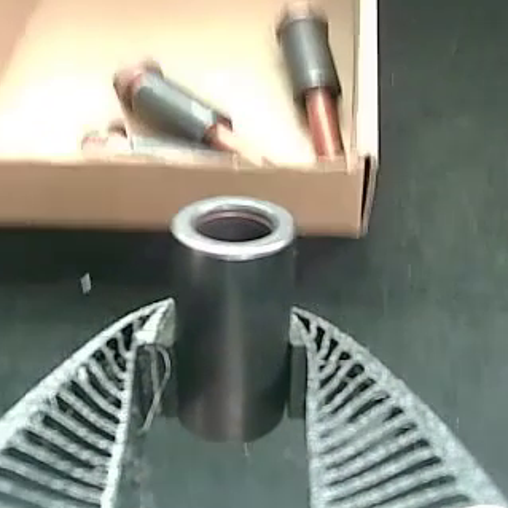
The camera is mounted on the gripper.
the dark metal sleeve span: 41 mm
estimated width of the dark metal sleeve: 18 mm
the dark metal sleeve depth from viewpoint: 110 mm
